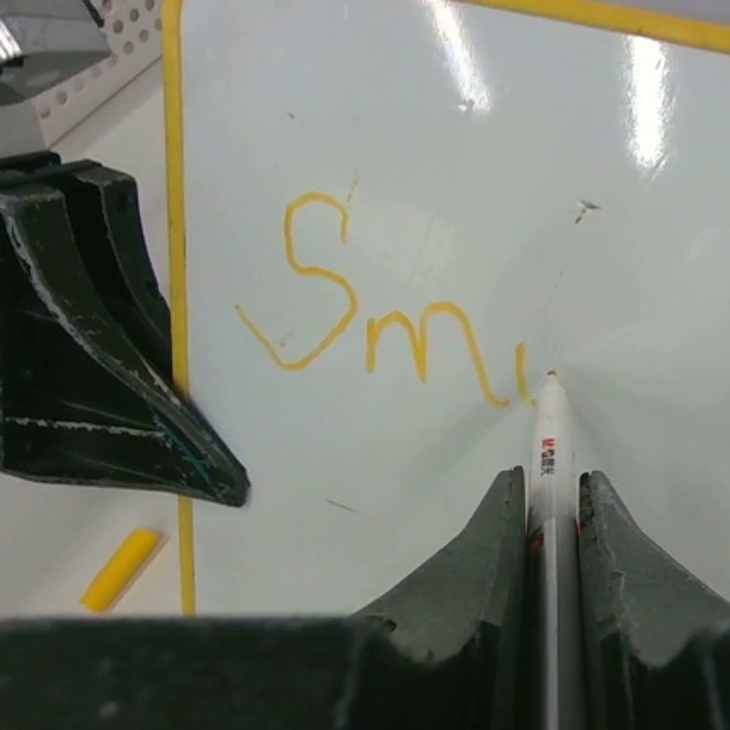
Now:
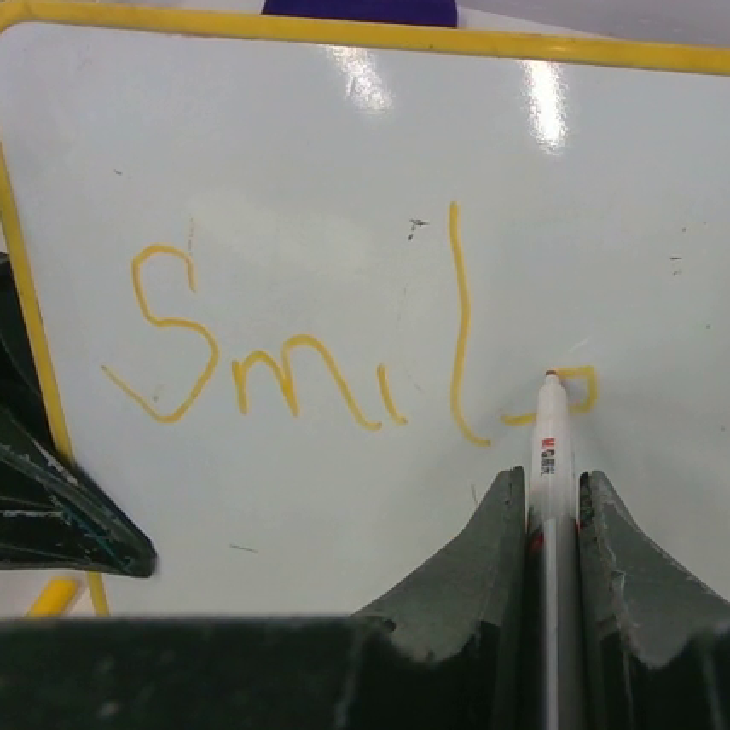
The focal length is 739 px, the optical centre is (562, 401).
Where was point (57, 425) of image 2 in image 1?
[179, 355]
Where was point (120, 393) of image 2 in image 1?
[247, 334]
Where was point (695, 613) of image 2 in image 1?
on the gripper
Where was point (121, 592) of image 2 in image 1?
[207, 532]
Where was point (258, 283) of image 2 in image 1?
[412, 245]
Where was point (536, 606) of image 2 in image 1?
on the gripper
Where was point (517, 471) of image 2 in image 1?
on the gripper
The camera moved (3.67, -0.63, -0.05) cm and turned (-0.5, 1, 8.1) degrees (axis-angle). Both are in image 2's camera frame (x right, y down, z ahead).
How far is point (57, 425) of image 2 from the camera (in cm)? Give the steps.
Same point in image 1: (179, 355)
Lens distortion: small
Corrected for the turn = (179, 355) rotated by (0.5, -1, -8.1) degrees = (159, 404)
Shift in x = 159 - 57 = 102 px
Pixels from centre = 159 - 562 = -403 px
Depth = (focal length × move right - pixels from centre × move ahead) / shift = (739 × 3.67 - (-403) × (-0.05)) / 102 = (2712.13 - 20.15) / 102 = 2691.98 / 102 = 26.4 cm
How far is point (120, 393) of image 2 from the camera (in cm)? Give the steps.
Same point in image 1: (247, 334)
Lens distortion: small
Corrected for the turn = (247, 334) rotated by (0.5, -1, -8.1) degrees = (225, 373)
Shift in x = 225 - 120 = 105 px
Pixels from centre = 225 - 562 = -337 px
Depth = (focal length × move right - pixels from centre × move ahead) / shift = (739 × 3.67 - (-337) × (-0.05)) / 105 = (2712.13 - 16.85) / 105 = 2695.28 / 105 = 25.7 cm
